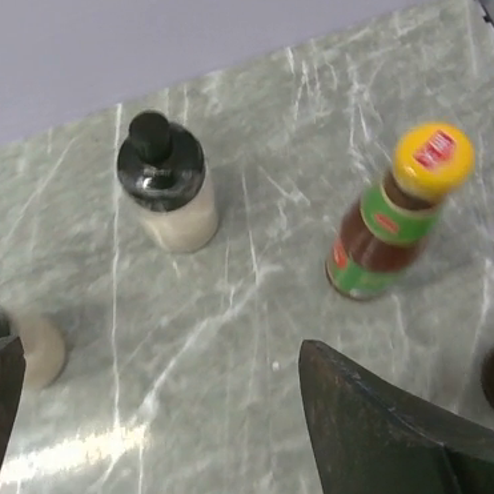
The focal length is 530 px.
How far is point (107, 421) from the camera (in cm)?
41.3
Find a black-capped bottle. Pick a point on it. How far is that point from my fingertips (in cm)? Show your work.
Where the fingertips would meet: at (157, 351), depth ≈ 14.9 cm
Black-capped bottle: at (161, 156), depth ≈ 32.3 cm
Forward = object depth - fingertip depth = 32.3 - 14.9 = 17.4 cm
Right of the fingertips ≈ -0.4 cm
Down from the fingertips ≈ -9.8 cm
Total distance = sqrt(forward^2 + right^2 + down^2) = sqrt(17.4^2 + (-0.4)^2 + (-9.8)^2) = 20.0 cm
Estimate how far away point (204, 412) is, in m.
0.404
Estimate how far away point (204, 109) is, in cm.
46.9
